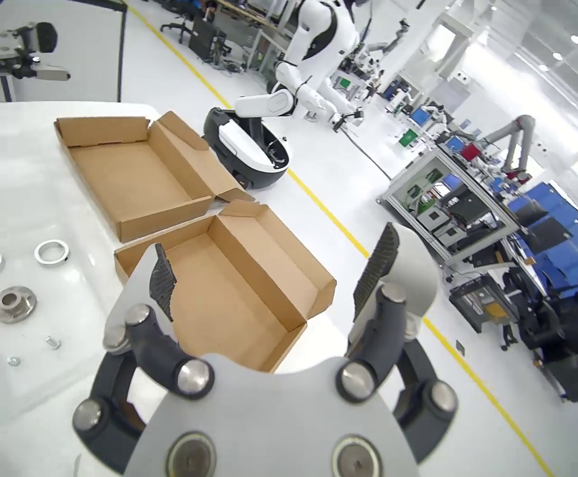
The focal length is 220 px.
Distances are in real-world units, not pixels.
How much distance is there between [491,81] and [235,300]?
5999 mm

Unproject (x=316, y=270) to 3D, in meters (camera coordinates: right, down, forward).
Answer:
(0.119, 0.118, 0.663)

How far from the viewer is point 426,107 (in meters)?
4.238

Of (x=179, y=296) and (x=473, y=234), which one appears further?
(x=473, y=234)

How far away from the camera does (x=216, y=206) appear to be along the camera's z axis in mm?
603

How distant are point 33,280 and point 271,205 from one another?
1590 mm

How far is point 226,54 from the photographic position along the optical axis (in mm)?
3686

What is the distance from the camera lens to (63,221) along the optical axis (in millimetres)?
401

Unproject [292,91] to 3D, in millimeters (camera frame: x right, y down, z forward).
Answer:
(86, -800, 1206)

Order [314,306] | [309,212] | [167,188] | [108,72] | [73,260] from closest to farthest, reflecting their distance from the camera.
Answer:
[73,260], [314,306], [167,188], [108,72], [309,212]

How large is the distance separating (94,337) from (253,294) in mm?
285

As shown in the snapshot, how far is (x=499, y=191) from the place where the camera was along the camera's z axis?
98.59 inches

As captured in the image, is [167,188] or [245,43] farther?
[245,43]

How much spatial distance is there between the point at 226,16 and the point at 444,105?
446.1 cm

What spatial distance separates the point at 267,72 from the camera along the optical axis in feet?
13.081

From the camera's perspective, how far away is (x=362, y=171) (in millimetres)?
3278

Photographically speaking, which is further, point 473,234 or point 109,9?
point 473,234

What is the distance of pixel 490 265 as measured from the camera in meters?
2.366

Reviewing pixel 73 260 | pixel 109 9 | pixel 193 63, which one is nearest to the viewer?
pixel 73 260

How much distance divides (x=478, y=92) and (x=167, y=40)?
218.65 inches

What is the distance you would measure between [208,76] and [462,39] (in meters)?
4.843

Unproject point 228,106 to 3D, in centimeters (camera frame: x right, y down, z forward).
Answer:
(-58.5, -150.5, 255.4)

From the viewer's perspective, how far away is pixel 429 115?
4.253 metres
